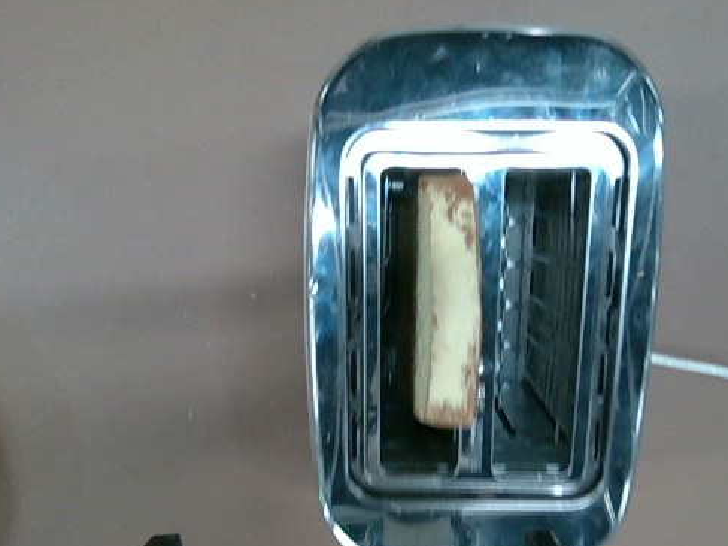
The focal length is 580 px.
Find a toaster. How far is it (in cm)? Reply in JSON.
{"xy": [345, 345], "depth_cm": 25.8}
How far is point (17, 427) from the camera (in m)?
0.46
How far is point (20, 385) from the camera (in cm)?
45.4
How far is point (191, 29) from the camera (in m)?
0.40
